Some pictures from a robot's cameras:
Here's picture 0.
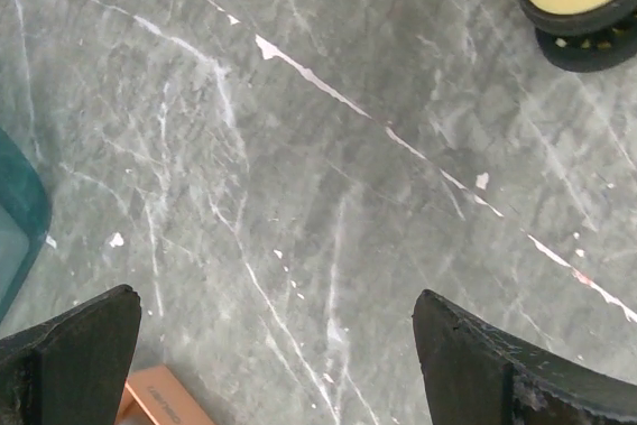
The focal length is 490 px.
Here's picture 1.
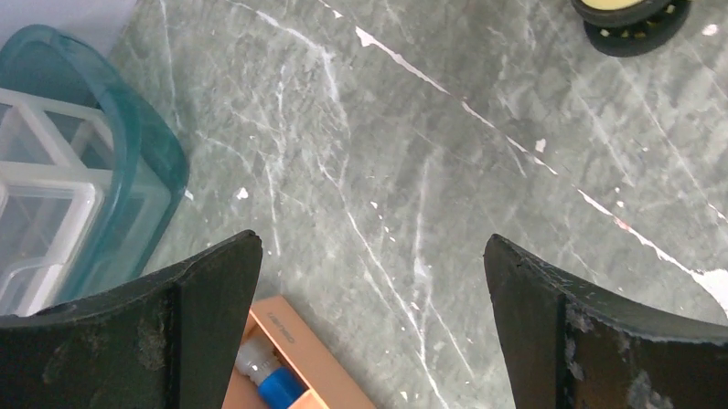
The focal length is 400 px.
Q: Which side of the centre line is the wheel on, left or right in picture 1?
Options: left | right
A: right
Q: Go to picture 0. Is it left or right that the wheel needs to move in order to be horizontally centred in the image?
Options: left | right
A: left
